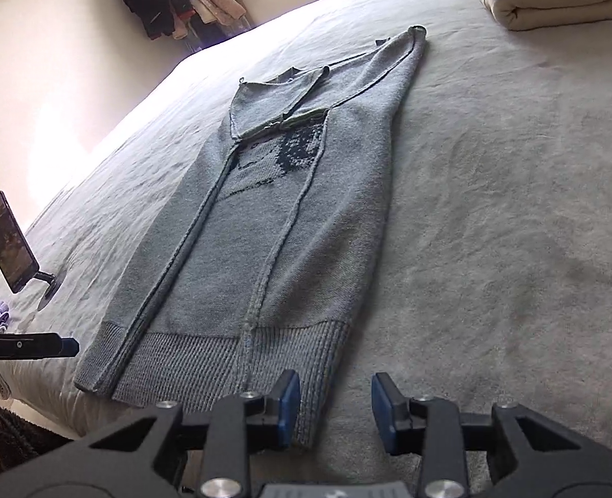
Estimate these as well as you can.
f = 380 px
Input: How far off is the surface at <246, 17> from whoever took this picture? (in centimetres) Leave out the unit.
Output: 246.9
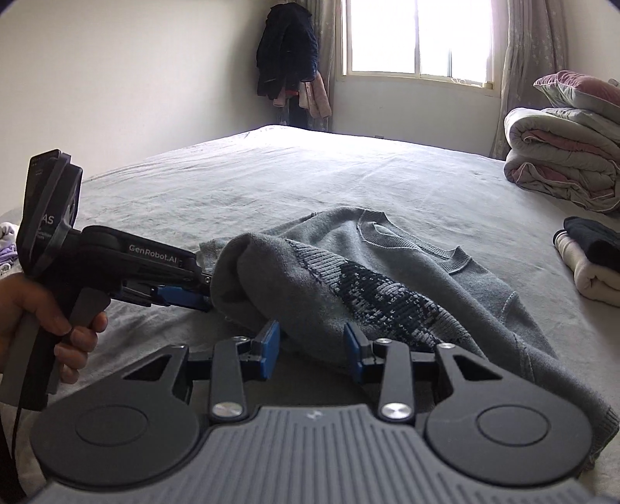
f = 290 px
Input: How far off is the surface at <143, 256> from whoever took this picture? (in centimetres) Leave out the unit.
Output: 16.2
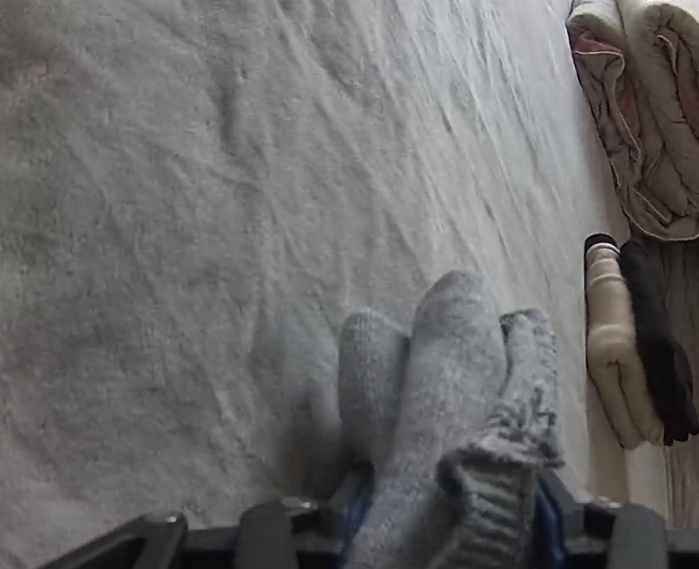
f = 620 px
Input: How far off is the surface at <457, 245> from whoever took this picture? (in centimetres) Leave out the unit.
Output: 27.2
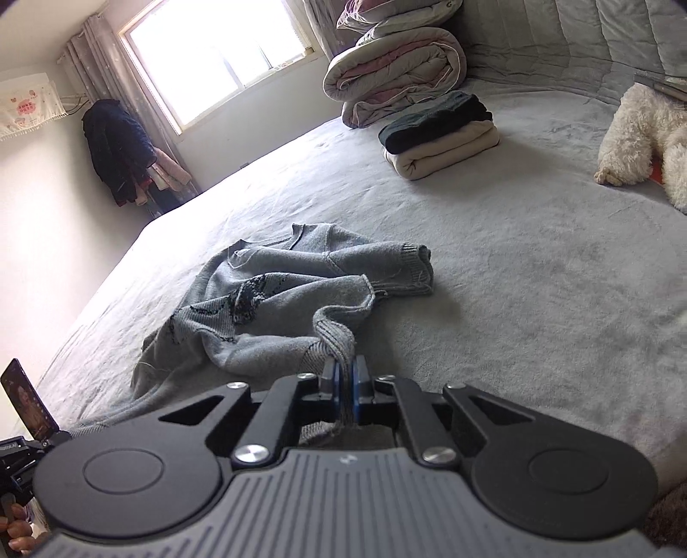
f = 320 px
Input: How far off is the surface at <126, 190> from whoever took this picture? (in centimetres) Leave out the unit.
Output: 207.9
